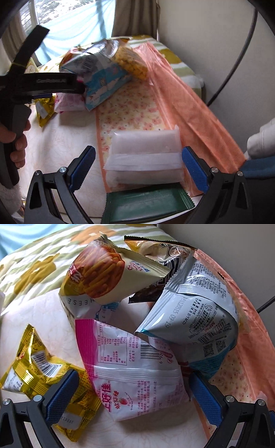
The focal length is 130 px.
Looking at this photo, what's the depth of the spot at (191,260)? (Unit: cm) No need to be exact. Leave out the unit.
11

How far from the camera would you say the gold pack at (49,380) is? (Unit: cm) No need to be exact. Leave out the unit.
10

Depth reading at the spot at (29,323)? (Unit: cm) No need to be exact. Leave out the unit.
16

